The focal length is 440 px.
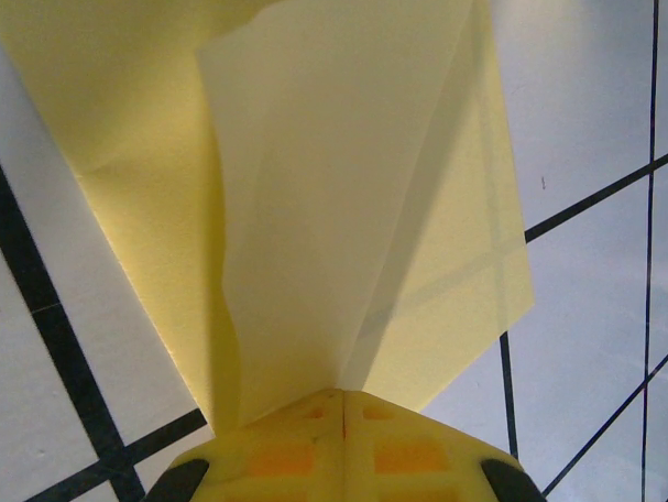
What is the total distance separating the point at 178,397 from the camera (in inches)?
2.91

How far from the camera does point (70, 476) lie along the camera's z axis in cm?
6.6

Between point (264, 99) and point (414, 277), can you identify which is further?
point (414, 277)

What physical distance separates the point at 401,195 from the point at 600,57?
0.093 metres

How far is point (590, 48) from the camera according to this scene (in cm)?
13.2

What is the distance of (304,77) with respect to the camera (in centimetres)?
7.9

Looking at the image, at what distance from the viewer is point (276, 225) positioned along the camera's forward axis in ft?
0.262

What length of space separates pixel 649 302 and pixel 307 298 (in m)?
0.177

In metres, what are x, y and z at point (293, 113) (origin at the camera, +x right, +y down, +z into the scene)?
(-0.007, -0.025, 0.079)

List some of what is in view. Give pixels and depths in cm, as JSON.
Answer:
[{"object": "paper", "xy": [345, 187], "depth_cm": 8.7}]

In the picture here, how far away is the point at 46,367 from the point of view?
62 millimetres

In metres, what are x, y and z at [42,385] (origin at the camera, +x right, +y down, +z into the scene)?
(-0.042, 0.020, 0.062)

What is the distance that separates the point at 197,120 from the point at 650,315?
20.9cm

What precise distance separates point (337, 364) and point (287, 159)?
0.145ft

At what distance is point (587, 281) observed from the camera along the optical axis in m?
0.152

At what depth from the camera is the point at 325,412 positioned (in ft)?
0.262

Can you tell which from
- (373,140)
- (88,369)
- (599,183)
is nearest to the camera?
(88,369)

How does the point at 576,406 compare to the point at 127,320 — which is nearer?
the point at 127,320
